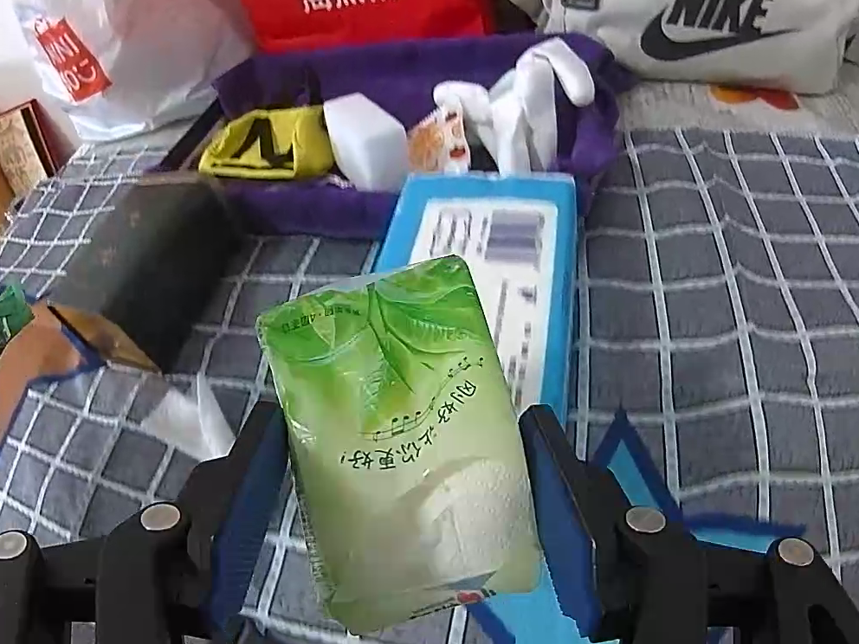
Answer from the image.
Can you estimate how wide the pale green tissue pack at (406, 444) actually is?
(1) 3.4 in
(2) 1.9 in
2
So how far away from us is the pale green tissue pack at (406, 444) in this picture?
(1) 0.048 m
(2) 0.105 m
2
